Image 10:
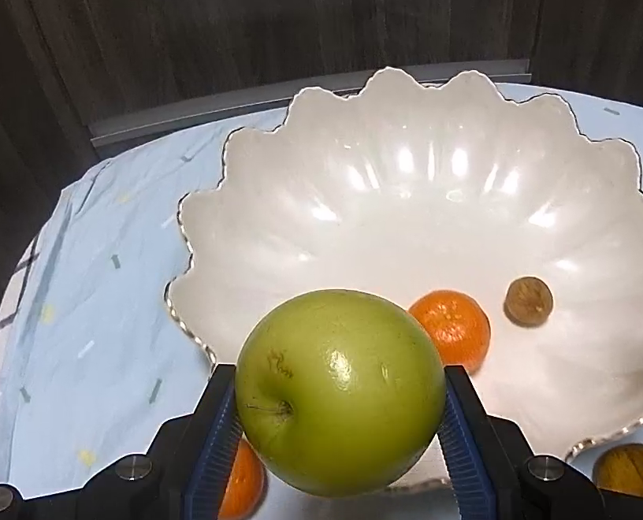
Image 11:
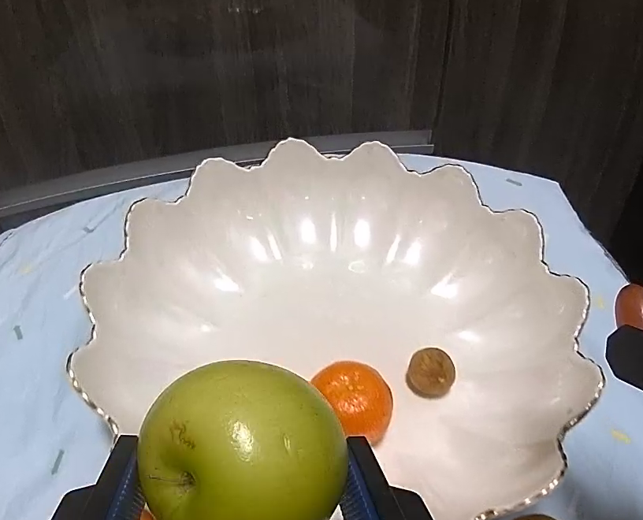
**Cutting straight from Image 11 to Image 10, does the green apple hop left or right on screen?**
right

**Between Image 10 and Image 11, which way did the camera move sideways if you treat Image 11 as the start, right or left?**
left

